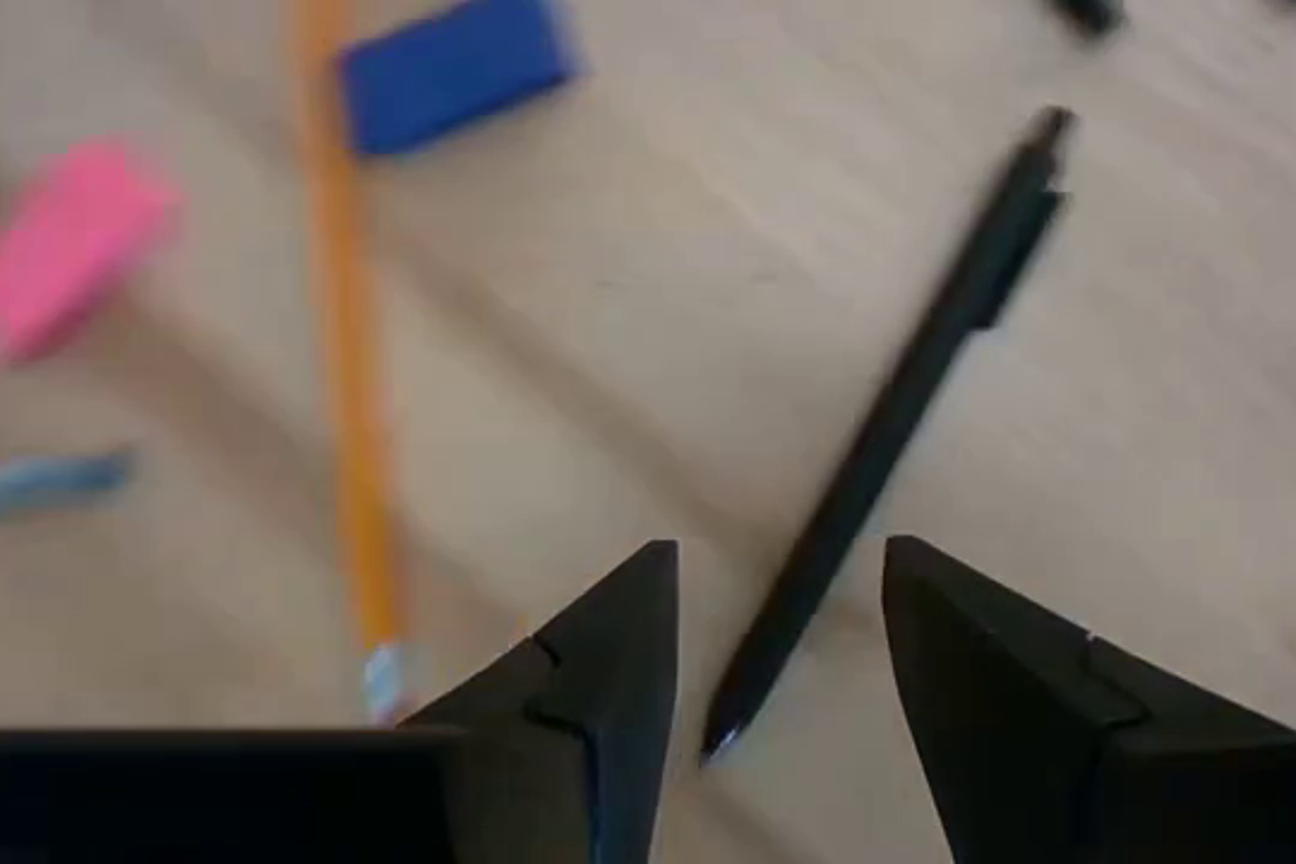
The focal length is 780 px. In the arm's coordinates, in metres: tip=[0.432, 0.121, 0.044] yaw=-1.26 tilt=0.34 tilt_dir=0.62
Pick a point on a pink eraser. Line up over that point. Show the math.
Pink eraser: pixel (58, 246)
Where the gripper would land: (781, 516)
Offset right in the picture ≈ -0.161 m
Offset up in the picture ≈ 0.057 m
Picture right, in the arm's axes = (cos(yaw), sin(yaw)) = (cos(-1.26), sin(-1.26)) = (0.306, -0.952)
Picture up, in the arm's axes = (-sin(yaw), cos(yaw)) = (0.952, 0.306)
Move = offset right × picture right + offset up × picture up = -0.161 × (0.306, -0.952) + 0.057 × (0.952, 0.306) = (0.005, 0.171) m
Target = tip + move = (0.432, 0.121) + (0.005, 0.171) = (0.437, 0.292) m
Distance to move = √(0.005² + 0.171²) = 0.171 m
Lined up already (within 0.02 m)? 0.171 ≥ 0.02, so no
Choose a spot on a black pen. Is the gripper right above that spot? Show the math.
Black pen: pixel (894, 430)
Where the gripper would land: (781, 516)
Offset right in the picture ≈ 0.022 m
Offset up in the picture ≈ 0.018 m
Picture right, in the arm's axes = (cos(yaw), sin(yaw)) = (cos(-1.26), sin(-1.26)) = (0.306, -0.952)
Picture up, in the arm's axes = (-sin(yaw), cos(yaw)) = (0.952, 0.306)
Move = offset right × picture right + offset up × picture up = 0.022 × (0.306, -0.952) + 0.018 × (0.952, 0.306) = (0.024, -0.015) m
Target = tip + move = (0.432, 0.121) + (0.024, -0.015) = (0.456, 0.106) m
Distance to move = √(0.024² + (-0.015)²) = 0.028 m
Lined up (within 0.02 m)? 0.028 ≥ 0.02, so no
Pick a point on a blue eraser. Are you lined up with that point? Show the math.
Blue eraser: pixel (452, 68)
Where the gripper would land: (781, 516)
Offset right in the picture ≈ -0.070 m
Offset up in the picture ≈ 0.093 m
Picture right, in the arm's axes = (cos(yaw), sin(yaw)) = (cos(-1.26), sin(-1.26)) = (0.306, -0.952)
Picture up, in the arm's axes = (-sin(yaw), cos(yaw)) = (0.952, 0.306)
Move = offset right × picture right + offset up × picture up = -0.070 × (0.306, -0.952) + 0.093 × (0.952, 0.306) = (0.067, 0.095) m
Target = tip + move = (0.432, 0.121) + (0.067, 0.095) = (0.499, 0.216) m
Distance to move = √(0.067² + 0.095²) = 0.116 m
Lined up (within 0.02 m)? 0.116 ≥ 0.02, so no
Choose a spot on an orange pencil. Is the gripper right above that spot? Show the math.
Orange pencil: pixel (344, 337)
Where the gripper would land: (781, 516)
Offset right in the picture ≈ -0.095 m
Offset up in the picture ≈ 0.037 m
Picture right, in the arm's axes = (cos(yaw), sin(yaw)) = (cos(-1.26), sin(-1.26)) = (0.306, -0.952)
Picture up, in the arm's axes = (-sin(yaw), cos(yaw)) = (0.952, 0.306)
Move = offset right × picture right + offset up × picture up = -0.095 × (0.306, -0.952) + 0.037 × (0.952, 0.306) = (0.006, 0.102) m
Target = tip + move = (0.432, 0.121) + (0.006, 0.102) = (0.438, 0.223) m
Distance to move = √(0.006² + 0.102²) = 0.102 m
Lined up (within 0.02 m)? 0.102 ≥ 0.02, so no
